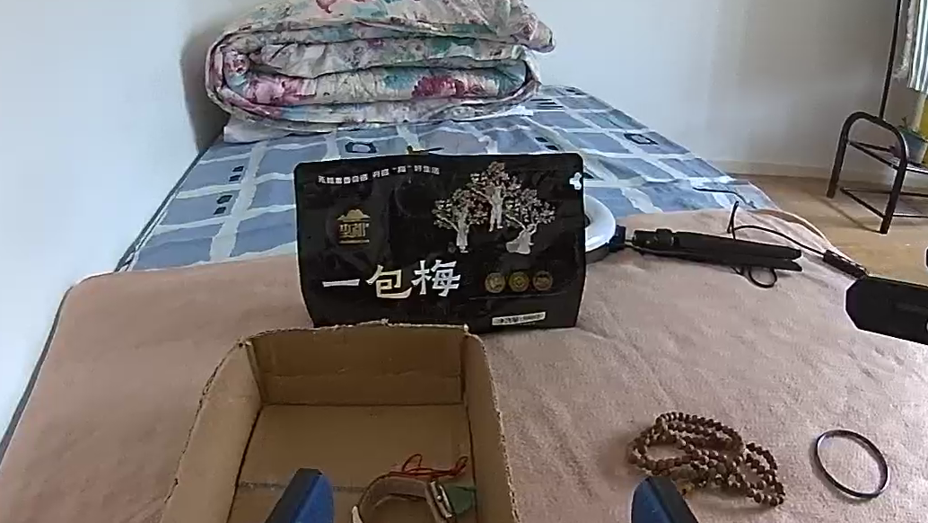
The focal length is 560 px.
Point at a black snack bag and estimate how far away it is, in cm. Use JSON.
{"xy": [477, 243], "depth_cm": 44.8}
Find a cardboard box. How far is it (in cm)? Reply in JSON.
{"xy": [343, 402], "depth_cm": 39.0}
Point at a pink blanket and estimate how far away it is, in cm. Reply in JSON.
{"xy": [79, 463], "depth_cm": 32.8}
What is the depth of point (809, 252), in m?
0.64
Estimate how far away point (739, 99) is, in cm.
176.7
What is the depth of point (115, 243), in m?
0.63
